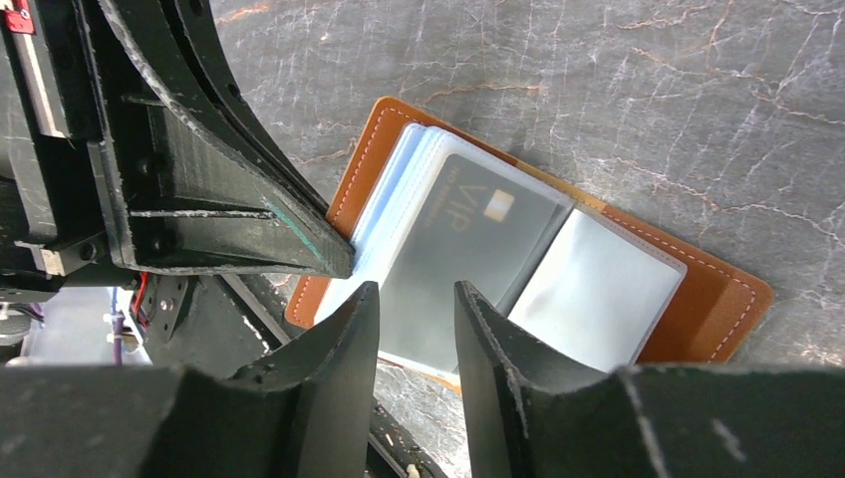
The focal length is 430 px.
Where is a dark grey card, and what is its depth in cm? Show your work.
Pixel: (479, 238)
Edges: (416, 362), (510, 179)
Apparent size = √((510 - 416)² + (362 - 179)²) = 206 px
Real size ≈ 8.2 cm
Distance = focal length · real size / apparent size = 430 · 8.2 / 206 = 17.1 cm
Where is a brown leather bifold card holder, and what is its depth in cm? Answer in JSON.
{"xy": [719, 303], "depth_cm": 13.5}
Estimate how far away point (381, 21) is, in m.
0.24
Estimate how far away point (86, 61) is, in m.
0.13
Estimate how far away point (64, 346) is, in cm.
54.1
